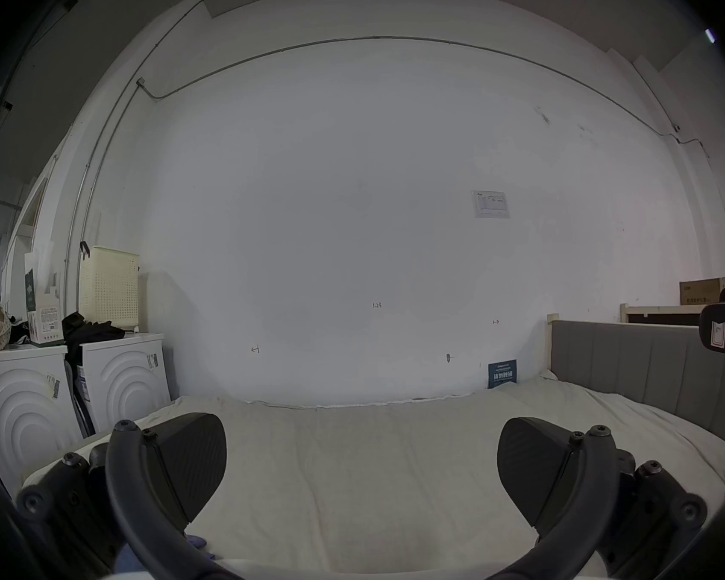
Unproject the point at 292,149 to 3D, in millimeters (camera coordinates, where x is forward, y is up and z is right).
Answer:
(1233, 822, -410)

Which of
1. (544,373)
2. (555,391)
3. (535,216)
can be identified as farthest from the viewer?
(535,216)

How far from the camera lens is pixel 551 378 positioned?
0.935 metres

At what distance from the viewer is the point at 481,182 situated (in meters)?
1.188

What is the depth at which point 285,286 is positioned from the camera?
1189 mm

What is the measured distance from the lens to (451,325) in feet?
3.744

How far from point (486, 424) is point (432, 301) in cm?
62.5

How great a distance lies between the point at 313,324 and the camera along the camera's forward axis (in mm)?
1169

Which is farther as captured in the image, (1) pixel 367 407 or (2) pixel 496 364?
(2) pixel 496 364

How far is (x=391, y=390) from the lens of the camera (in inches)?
44.22

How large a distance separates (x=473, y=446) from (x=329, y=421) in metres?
0.546

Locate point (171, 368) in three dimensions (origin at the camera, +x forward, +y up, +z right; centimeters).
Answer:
(119.8, -49.7, -123.0)

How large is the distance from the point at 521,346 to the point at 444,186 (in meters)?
0.961

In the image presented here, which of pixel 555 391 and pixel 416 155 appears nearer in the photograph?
pixel 555 391

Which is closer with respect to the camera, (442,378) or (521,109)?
(442,378)

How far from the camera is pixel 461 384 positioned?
1.111m

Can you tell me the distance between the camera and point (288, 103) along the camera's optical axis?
1.256 m

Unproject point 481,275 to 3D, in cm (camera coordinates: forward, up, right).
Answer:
(115.3, 7.8, 60.8)

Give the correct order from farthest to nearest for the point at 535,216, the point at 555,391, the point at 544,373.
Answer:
the point at 535,216 → the point at 544,373 → the point at 555,391

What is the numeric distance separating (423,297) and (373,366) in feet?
1.366

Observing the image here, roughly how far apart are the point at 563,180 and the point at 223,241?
7.214 feet

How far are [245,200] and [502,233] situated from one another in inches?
56.74

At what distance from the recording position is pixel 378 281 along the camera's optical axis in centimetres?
117.1
